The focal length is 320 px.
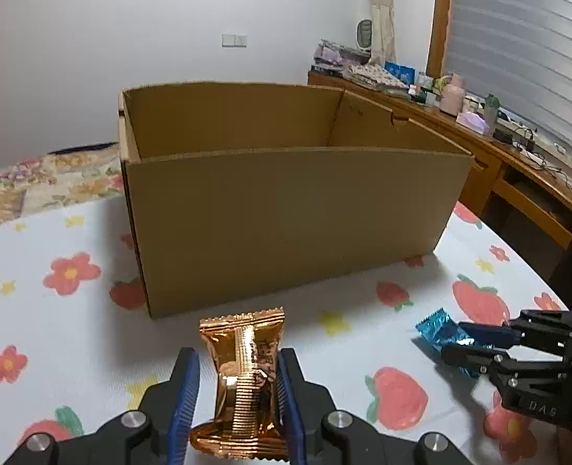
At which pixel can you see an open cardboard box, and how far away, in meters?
(290, 201), 0.203 meters

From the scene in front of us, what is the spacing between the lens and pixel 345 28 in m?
2.112

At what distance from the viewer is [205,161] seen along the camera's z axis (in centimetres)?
16.1

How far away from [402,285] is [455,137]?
1364 millimetres

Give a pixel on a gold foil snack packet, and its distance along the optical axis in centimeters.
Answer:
[243,379], 11.1 centimeters

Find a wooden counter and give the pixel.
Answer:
(504, 154)

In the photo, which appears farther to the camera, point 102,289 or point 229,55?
point 229,55

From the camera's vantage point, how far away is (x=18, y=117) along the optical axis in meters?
1.349

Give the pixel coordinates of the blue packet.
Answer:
(439,329)

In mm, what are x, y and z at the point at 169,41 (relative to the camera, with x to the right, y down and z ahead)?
(-655, -1202, 1633)

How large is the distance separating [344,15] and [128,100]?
2401 millimetres

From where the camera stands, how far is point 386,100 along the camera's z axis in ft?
5.458

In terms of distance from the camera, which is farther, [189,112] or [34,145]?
[34,145]

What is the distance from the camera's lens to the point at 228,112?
379 millimetres

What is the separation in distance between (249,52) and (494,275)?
2088mm

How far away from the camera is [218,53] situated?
1832 millimetres

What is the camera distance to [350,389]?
19.2 centimetres

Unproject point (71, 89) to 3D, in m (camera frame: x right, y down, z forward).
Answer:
(-1.219, -0.914, 1.468)

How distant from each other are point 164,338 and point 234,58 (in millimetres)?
2119

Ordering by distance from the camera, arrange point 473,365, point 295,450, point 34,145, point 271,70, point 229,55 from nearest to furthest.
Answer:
point 295,450 < point 473,365 < point 34,145 < point 229,55 < point 271,70

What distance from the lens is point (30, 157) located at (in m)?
1.521
